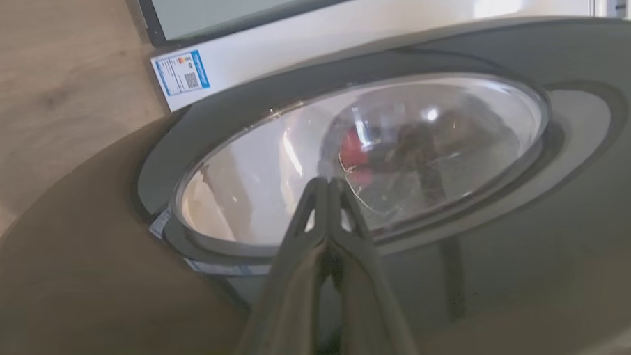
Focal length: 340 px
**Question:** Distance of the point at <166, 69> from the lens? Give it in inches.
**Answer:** 24.3 inches

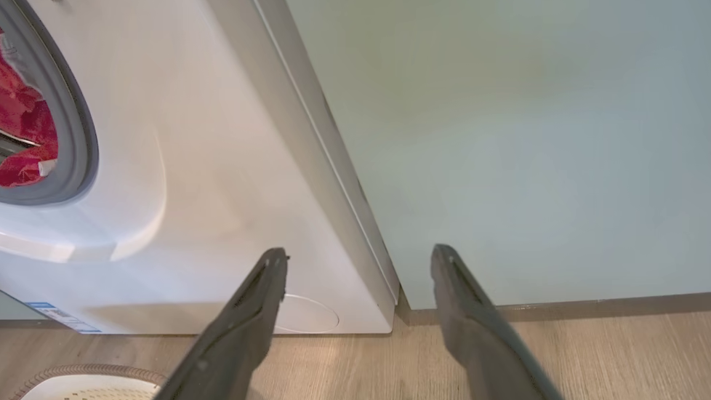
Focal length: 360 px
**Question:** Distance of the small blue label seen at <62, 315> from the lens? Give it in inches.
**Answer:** 23.2 inches

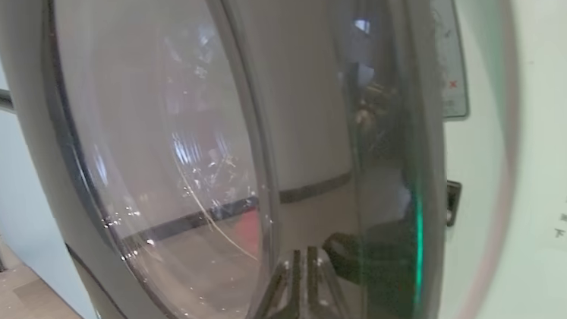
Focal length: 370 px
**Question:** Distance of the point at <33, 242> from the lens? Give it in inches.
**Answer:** 28.8 inches

